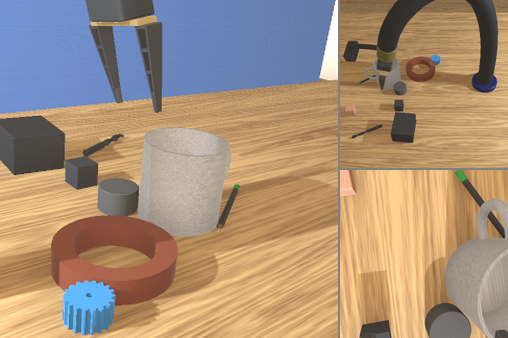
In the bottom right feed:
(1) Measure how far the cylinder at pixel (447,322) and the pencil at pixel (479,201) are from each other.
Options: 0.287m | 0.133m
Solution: 0.133m
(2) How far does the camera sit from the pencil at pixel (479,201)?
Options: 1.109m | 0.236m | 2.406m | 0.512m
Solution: 0.236m
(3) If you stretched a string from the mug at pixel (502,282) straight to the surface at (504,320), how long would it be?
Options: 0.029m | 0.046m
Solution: 0.046m
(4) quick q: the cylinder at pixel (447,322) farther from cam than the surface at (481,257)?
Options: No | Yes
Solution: Yes
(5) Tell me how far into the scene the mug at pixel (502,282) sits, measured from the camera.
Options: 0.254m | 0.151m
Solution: 0.254m
